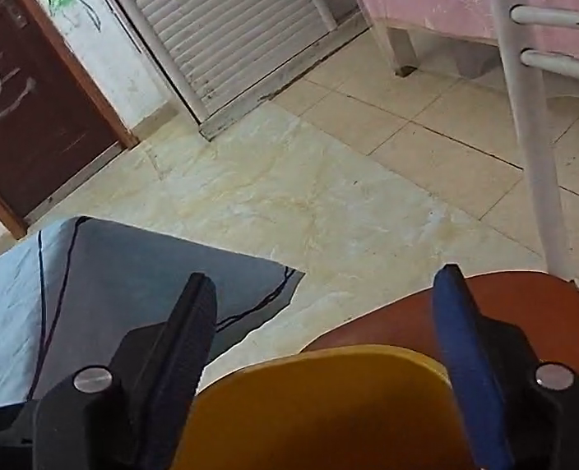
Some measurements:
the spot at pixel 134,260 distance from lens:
0.39 metres
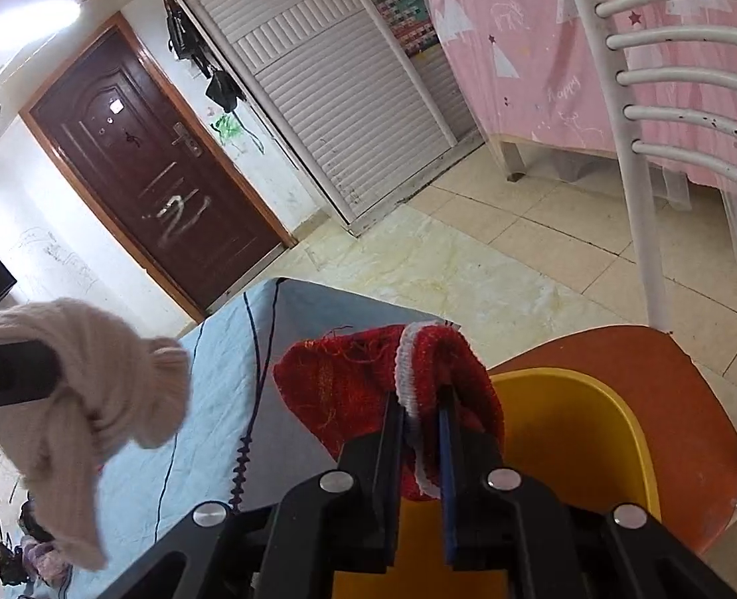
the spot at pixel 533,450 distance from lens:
0.31 metres
